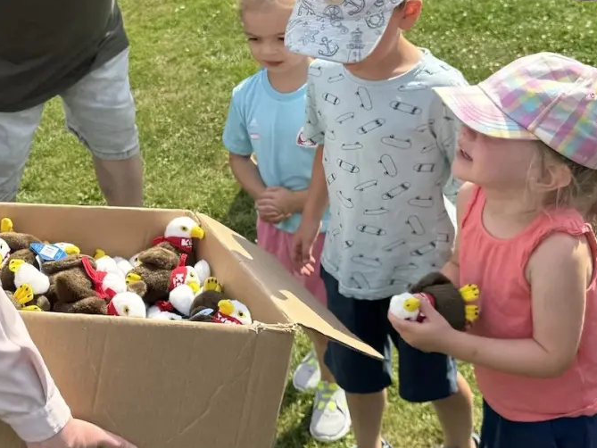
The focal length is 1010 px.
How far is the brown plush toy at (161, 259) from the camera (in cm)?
236.9
